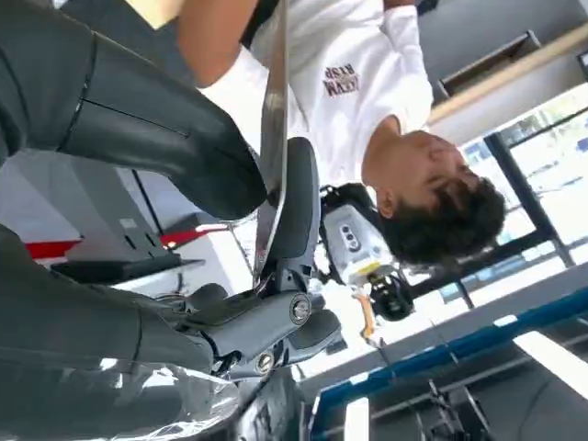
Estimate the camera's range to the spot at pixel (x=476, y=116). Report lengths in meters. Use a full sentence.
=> The spot at pixel (x=476, y=116) appears at a camera distance of 2.8 m.
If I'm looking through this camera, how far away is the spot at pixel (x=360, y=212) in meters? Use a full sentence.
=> Along the camera's viewing axis, the spot at pixel (x=360, y=212) is 2.0 m out.
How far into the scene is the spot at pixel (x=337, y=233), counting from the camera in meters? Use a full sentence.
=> From the viewpoint of this photo, the spot at pixel (x=337, y=233) is 2.0 m away.
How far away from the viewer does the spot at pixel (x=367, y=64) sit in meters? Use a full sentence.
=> The image puts the spot at pixel (x=367, y=64) at a depth of 0.8 m.
